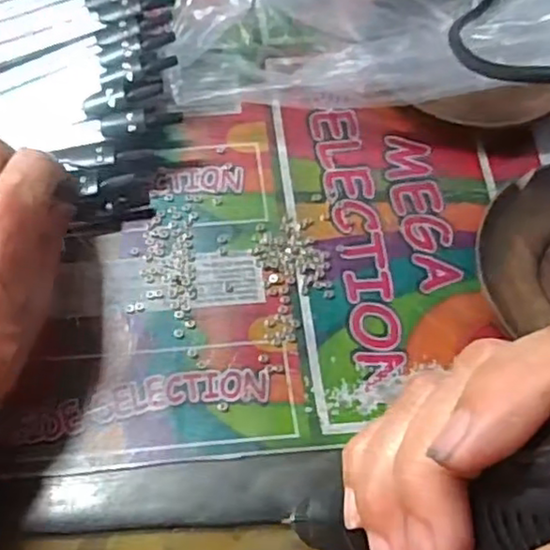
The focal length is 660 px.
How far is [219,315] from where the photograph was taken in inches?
12.49

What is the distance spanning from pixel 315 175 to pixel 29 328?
172 mm

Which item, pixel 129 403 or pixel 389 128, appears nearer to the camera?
pixel 129 403

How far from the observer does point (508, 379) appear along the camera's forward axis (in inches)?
5.17

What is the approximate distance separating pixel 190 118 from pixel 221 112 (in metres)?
0.018

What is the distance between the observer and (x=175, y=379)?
299 millimetres

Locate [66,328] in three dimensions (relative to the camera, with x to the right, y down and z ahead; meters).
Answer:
(-0.101, 0.027, 0.307)

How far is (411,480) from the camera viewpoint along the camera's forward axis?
14.6 centimetres

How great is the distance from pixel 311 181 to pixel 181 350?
4.57 inches

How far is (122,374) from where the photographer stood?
297mm

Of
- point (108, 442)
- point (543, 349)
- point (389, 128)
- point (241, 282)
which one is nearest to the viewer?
point (543, 349)

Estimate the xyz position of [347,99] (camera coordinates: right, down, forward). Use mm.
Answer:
(37, -91, 369)

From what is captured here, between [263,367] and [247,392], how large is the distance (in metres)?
0.015

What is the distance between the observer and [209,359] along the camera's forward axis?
1.004 ft

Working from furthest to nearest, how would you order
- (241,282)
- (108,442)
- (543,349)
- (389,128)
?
(389,128) > (241,282) > (108,442) > (543,349)

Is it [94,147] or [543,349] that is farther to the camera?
[94,147]

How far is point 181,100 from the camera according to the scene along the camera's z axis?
35.0 centimetres

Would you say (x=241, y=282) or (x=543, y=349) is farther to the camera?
(x=241, y=282)

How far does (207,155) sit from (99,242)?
7.5 cm

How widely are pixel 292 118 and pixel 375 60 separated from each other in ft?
0.168

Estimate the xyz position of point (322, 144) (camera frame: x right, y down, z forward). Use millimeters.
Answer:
(24, -68, 368)

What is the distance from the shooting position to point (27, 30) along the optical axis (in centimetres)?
36.0

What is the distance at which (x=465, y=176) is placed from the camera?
365 mm
